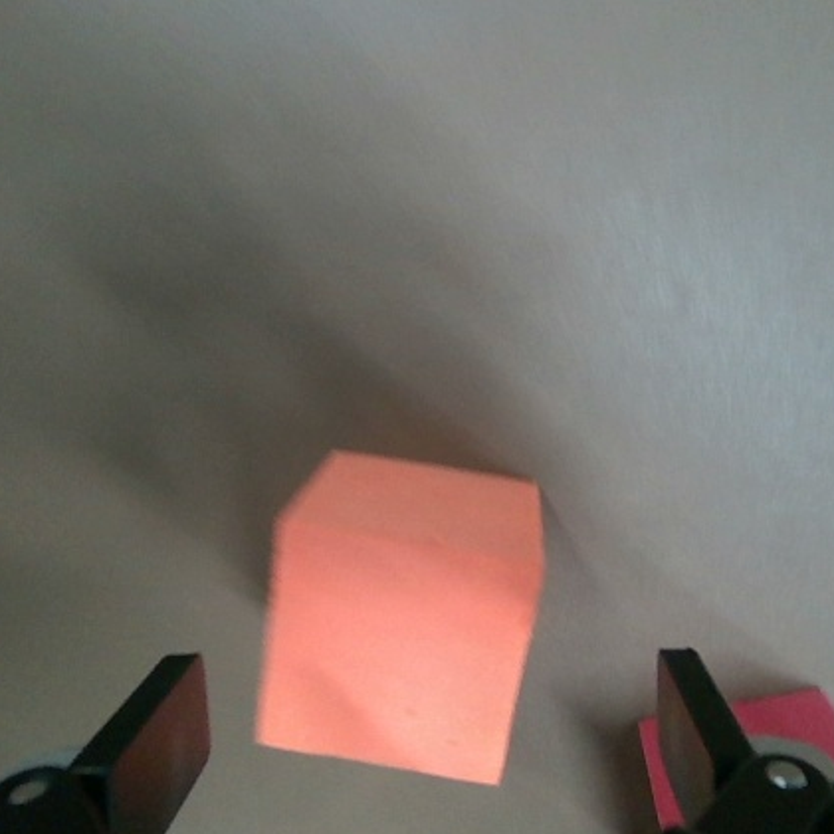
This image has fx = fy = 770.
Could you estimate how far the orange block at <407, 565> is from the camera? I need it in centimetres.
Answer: 17.1 centimetres
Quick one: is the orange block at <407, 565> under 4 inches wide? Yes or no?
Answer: yes
